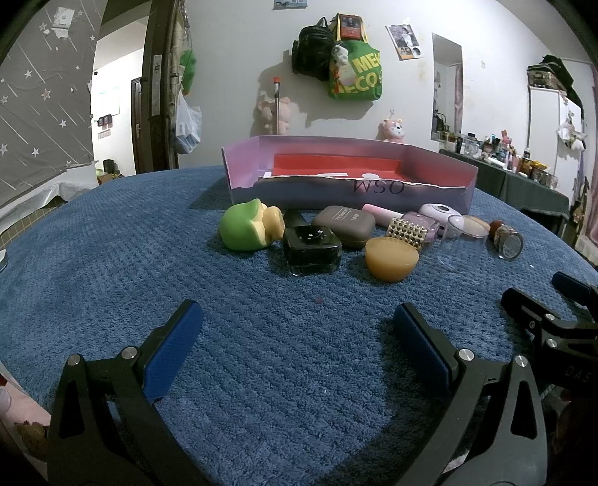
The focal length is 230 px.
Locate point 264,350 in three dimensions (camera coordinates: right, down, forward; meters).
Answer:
(-0.015, 0.051, 0.096)

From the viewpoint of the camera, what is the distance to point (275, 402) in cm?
7.3

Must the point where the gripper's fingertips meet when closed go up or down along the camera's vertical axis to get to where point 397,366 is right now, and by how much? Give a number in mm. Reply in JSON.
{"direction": "down", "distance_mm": 23}

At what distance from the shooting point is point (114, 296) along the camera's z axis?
11.4 centimetres

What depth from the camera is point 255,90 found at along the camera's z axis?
1193 millimetres

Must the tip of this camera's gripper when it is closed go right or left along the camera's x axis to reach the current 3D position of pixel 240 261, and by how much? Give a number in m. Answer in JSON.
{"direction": "left", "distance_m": 0.040}

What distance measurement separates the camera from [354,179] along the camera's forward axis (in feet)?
0.721

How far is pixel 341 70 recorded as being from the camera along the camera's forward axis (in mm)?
1007

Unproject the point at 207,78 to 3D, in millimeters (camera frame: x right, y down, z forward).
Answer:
(-569, -1018, 1124)

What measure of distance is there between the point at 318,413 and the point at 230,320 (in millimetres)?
64

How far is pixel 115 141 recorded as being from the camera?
298.1 cm

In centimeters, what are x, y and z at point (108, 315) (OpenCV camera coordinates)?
(-11.5, 4.7, 9.9)

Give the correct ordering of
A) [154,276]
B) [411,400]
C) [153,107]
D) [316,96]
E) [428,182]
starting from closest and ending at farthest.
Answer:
1. [411,400]
2. [154,276]
3. [428,182]
4. [153,107]
5. [316,96]

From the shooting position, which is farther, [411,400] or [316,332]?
[316,332]

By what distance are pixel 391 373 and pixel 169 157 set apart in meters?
0.870

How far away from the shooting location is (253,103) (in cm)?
123.4

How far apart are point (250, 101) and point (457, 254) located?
1.433 meters

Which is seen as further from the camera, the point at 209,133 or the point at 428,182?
the point at 209,133

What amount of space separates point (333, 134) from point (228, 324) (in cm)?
144.4

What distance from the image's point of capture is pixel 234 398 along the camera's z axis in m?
0.073

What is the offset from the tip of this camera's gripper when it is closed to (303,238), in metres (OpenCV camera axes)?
(0.004, -0.035, 0.019)

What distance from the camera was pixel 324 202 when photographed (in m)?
0.240

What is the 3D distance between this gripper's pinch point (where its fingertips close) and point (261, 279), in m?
0.027

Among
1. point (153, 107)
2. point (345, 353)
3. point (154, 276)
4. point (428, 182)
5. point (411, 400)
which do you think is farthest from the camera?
point (153, 107)

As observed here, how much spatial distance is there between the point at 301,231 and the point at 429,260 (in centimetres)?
10.5

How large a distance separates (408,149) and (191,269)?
1.477 feet

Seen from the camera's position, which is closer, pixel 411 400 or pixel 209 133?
pixel 411 400
